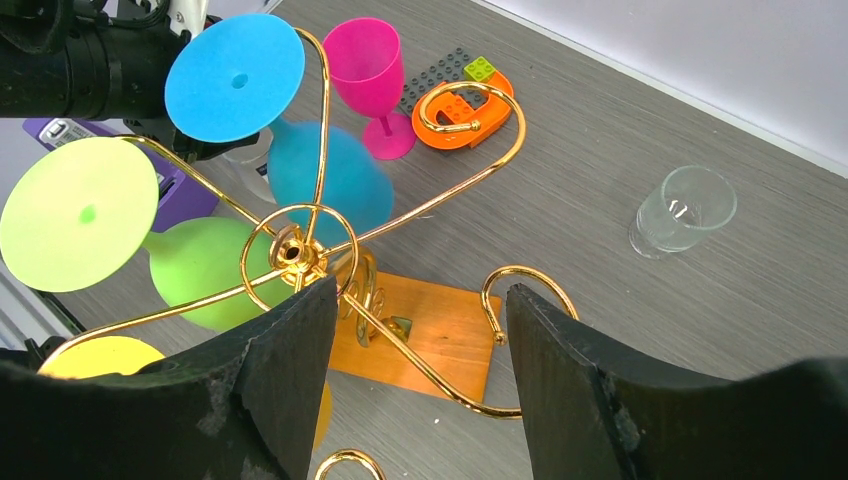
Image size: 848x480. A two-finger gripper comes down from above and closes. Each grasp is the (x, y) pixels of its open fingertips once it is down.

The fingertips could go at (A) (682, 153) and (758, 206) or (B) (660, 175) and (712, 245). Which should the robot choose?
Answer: B

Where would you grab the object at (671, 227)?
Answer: [[650, 180], [721, 240]]

